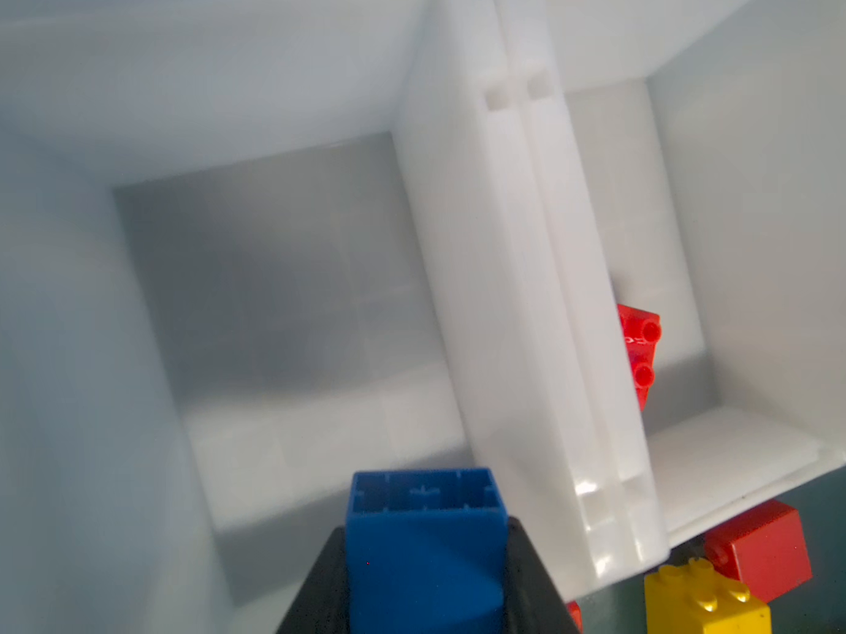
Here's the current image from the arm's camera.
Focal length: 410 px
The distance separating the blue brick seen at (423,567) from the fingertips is 1.4 centimeters.
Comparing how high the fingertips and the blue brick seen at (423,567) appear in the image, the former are higher.
